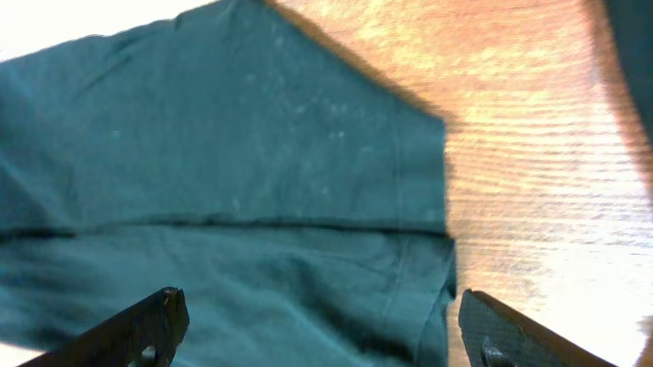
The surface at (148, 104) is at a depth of twenty-one centimetres.
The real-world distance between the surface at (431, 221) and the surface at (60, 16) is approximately twenty-six centimetres.
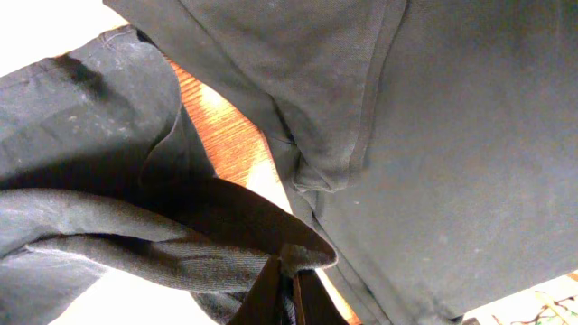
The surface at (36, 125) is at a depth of twenty-two centimetres.
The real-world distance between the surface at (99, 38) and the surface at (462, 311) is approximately fifty centimetres.
